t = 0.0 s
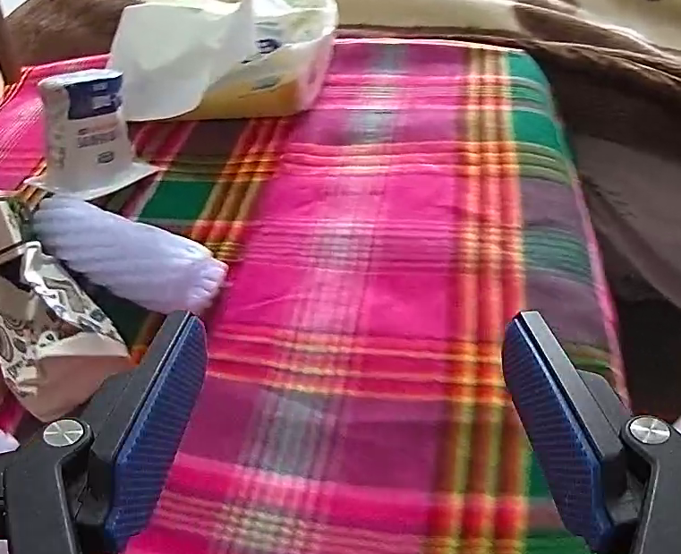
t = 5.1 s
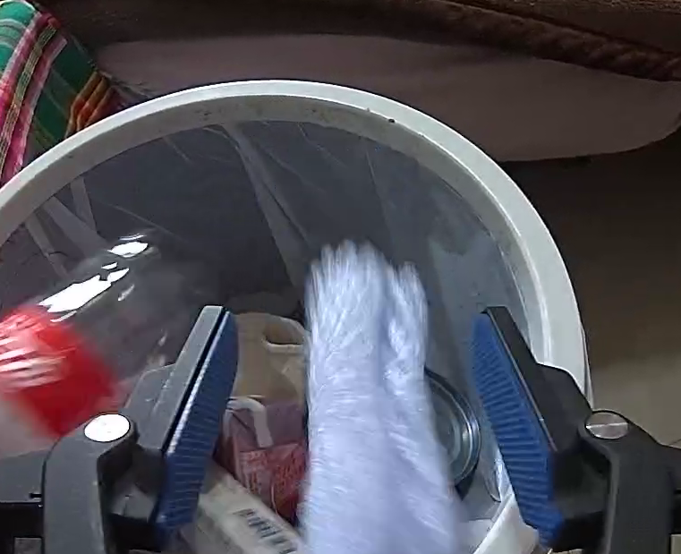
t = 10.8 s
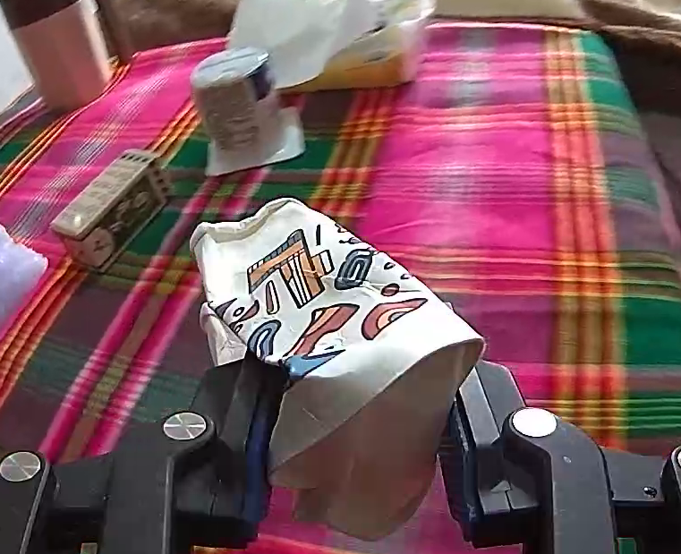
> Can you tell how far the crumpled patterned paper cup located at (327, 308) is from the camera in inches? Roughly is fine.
4
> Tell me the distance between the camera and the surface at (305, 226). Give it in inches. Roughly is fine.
4
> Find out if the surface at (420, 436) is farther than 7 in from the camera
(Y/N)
N
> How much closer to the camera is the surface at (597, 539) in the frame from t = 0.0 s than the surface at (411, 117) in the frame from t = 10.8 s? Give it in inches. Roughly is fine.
11
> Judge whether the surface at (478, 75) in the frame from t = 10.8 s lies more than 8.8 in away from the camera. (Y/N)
Y
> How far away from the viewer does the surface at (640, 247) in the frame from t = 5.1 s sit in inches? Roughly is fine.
29
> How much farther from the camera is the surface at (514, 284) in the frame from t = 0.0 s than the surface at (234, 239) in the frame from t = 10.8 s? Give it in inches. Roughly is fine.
4
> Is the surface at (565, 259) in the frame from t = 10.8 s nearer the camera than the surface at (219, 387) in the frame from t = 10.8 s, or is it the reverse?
surface at (219, 387) in the frame from t = 10.8 s
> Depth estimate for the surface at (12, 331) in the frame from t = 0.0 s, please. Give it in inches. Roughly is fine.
8
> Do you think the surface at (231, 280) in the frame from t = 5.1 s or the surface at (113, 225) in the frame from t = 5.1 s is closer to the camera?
surface at (113, 225) in the frame from t = 5.1 s
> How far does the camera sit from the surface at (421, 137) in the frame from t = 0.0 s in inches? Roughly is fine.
12
